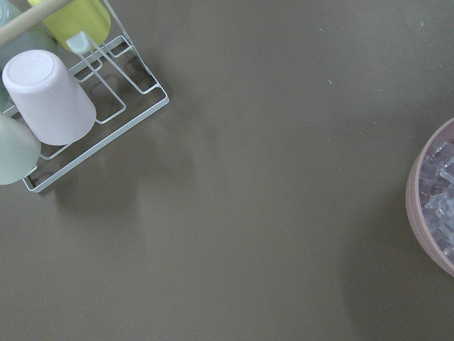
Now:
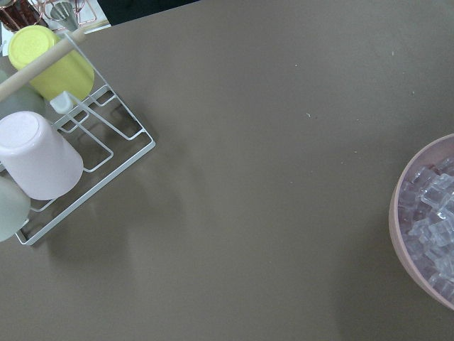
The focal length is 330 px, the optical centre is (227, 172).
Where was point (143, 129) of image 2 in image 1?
[158, 84]
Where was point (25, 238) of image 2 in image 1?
[33, 185]
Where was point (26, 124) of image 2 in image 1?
[41, 63]
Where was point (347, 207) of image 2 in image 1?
[361, 178]
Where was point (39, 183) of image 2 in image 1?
[51, 127]
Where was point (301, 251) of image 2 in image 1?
[311, 218]
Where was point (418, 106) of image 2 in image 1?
[444, 81]
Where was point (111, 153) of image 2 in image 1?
[123, 106]
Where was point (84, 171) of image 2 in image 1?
[95, 122]
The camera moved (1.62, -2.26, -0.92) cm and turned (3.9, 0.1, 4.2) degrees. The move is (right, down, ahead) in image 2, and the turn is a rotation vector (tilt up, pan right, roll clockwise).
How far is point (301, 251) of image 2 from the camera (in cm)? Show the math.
Match in image 1: (311, 218)
Lens distortion: small
With the camera's turn undone = (311, 218) rotated by (-3.9, -0.1, -4.2) degrees = (315, 235)
Disparity in y = 235 - 251 = -16 px
Pixels from centre = 235 - 172 = 63 px
Depth = (focal length × move down - pixels from centre × move ahead) / disparity = (330 × (-2.26) - 63 × (-0.92)) / (-16) = (-745.8 - (-57.96)) / (-16) = -687.84 / (-16) = 43.0 cm
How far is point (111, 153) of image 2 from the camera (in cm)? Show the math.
Match in image 1: (123, 106)
Lens distortion: small
With the camera's turn undone = (123, 106) rotated by (-3.9, -0.1, -4.2) degrees = (120, 137)
Disparity in y = 137 - 153 = -16 px
Pixels from centre = 137 - 172 = -35 px
Depth = (focal length × move down - pixels from centre × move ahead) / disparity = (330 × (-2.26) - (-35) × (-0.92)) / (-16) = (-745.8 - 32.2) / (-16) = -778 / (-16) = 48.6 cm
